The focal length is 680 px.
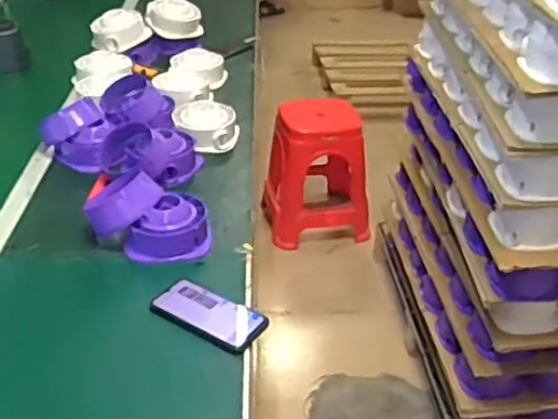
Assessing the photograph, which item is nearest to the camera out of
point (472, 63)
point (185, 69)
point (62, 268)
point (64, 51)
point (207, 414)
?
point (207, 414)

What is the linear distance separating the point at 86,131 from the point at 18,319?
52.9cm

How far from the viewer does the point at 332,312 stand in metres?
2.240

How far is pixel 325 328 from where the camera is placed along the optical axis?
2196mm

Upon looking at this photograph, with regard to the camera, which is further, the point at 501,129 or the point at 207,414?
the point at 501,129

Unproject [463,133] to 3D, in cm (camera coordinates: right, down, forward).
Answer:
(42.1, -17.4, 154.4)

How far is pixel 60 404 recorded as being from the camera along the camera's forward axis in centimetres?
83.9

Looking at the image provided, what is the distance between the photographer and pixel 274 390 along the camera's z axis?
198.8cm

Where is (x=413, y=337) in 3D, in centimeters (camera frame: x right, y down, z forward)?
(41.0, 38.8, 206.3)

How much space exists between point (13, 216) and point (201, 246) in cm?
36.5

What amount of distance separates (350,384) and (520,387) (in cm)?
58.5

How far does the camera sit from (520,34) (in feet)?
4.039

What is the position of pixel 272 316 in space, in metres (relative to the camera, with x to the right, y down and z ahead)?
(-0.021, 0.361, 2.307)

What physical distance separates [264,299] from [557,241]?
126.0cm

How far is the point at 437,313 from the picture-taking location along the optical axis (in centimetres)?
175.6

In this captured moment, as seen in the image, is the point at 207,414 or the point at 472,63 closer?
the point at 207,414

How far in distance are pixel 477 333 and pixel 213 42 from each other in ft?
3.939

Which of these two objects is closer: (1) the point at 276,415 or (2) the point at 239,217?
(2) the point at 239,217

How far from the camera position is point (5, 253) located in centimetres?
113.8

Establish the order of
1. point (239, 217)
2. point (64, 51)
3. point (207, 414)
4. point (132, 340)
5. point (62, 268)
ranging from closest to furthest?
point (207, 414) → point (132, 340) → point (62, 268) → point (239, 217) → point (64, 51)

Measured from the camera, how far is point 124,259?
1.126 m

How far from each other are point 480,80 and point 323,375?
1032 millimetres

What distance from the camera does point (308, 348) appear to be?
2151 millimetres
